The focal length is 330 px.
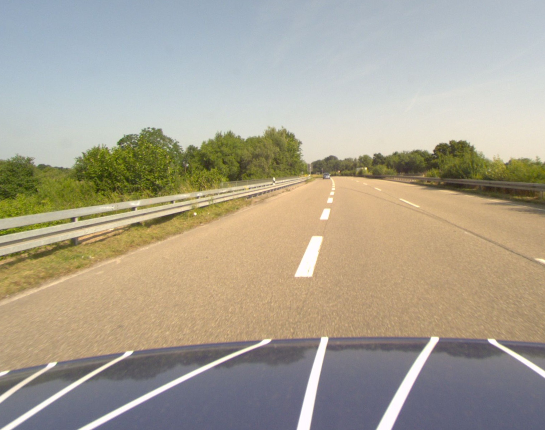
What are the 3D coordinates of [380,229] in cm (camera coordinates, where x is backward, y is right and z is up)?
(-899, 310, -42)

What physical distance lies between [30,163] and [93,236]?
71.7m

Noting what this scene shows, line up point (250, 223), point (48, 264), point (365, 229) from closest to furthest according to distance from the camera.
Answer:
point (48, 264), point (365, 229), point (250, 223)

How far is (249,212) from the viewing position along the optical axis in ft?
48.9

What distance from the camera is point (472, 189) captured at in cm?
1909

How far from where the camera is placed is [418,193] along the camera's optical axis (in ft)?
64.6

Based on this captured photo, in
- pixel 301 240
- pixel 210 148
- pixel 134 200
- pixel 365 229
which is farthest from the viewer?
pixel 210 148

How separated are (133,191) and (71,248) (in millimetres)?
7247

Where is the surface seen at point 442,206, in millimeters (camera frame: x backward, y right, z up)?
(-13099, 7327, 322)

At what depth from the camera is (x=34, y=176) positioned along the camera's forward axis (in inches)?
2618

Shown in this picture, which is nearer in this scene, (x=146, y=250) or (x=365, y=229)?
(x=146, y=250)

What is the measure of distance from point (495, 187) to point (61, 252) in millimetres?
17521

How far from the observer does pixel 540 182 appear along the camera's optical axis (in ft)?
41.8

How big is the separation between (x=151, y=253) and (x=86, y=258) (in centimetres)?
119

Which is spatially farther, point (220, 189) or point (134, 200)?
point (220, 189)

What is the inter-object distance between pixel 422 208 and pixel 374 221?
3585 millimetres

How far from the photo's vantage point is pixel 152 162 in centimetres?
1502

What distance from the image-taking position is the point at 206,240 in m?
9.12

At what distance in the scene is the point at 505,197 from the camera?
47.6 feet

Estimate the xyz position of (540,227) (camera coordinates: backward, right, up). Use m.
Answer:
(-7.76, 7.16, -0.39)

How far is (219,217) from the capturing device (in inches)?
513

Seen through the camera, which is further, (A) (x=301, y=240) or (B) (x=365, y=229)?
(B) (x=365, y=229)

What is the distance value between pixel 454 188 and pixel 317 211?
42.8 ft
